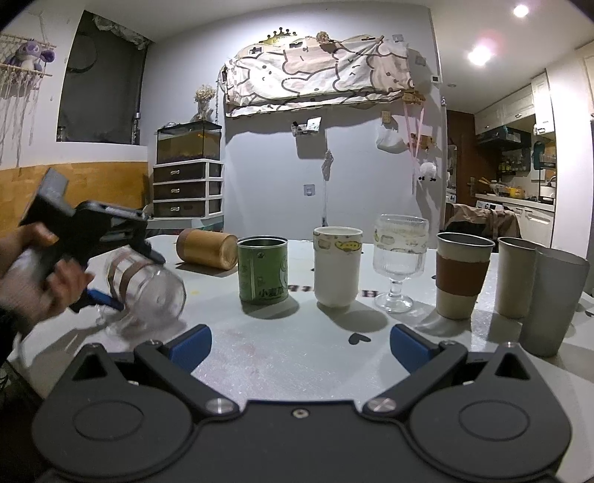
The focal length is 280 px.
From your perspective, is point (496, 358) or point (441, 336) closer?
point (496, 358)

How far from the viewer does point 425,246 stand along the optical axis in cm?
31.9

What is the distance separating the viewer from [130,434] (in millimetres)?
41

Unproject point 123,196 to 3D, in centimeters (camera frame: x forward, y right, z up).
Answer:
(124.8, -97.8, 33.5)

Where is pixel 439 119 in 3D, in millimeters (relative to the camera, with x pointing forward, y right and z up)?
(1056, 631, 648)

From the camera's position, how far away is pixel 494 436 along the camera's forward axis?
0.040 meters

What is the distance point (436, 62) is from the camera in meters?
0.976

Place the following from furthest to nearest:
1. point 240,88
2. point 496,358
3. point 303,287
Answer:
point 240,88, point 303,287, point 496,358

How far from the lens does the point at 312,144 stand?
4.010ft

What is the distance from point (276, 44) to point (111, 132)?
1013mm

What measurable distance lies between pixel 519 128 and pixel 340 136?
7.200 feet

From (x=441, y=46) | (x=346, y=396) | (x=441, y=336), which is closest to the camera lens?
(x=346, y=396)

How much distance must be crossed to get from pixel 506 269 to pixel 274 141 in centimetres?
119.3

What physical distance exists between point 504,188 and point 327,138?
2.167 meters

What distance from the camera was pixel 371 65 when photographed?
103.2cm

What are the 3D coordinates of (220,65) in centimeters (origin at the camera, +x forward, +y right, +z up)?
(118.3, -45.0, 104.9)

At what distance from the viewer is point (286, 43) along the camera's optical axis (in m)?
1.088

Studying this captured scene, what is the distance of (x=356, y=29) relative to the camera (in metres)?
1.008

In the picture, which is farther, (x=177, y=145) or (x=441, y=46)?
(x=441, y=46)

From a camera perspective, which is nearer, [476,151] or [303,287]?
[303,287]

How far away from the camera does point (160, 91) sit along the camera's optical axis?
1.279 m

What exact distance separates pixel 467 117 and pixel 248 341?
11.881 feet

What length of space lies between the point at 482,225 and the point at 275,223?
1.018 metres
